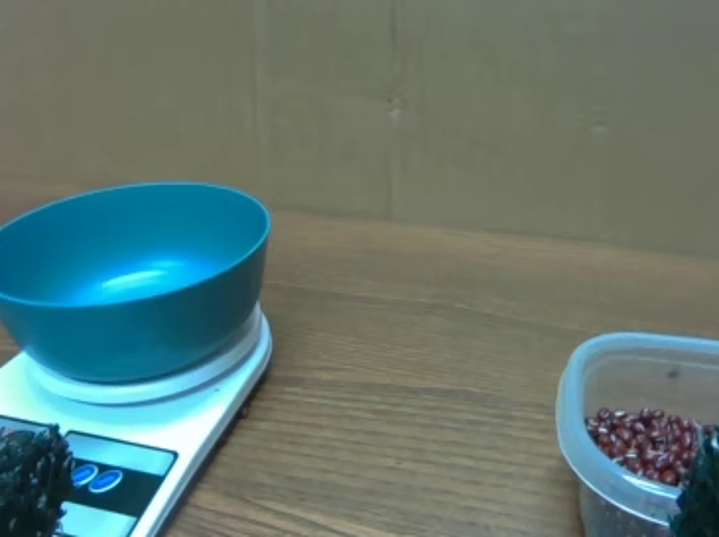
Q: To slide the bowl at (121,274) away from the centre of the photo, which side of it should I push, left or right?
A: right
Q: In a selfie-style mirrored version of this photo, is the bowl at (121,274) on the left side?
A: no
